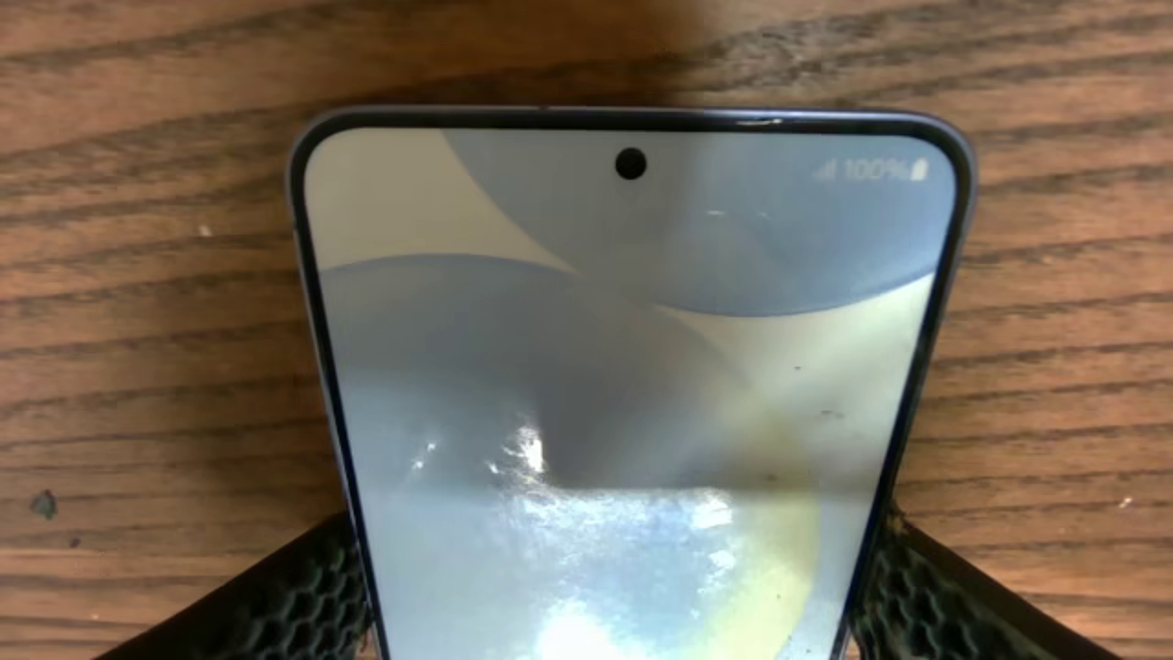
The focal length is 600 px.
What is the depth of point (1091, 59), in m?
0.07
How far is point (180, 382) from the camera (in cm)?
8.3
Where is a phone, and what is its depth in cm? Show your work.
Position in the image: (625, 290)
Edge pixels: (323, 382), (919, 387)
Size in pixels = √((919 - 323)² + (387 - 382)²) = 596 px
Physical size ≈ 7.5 cm
Distance from the camera = focal length × physical size / size in pixels = 600 × 7.5 / 596 = 7.6 cm
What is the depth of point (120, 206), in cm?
7.3
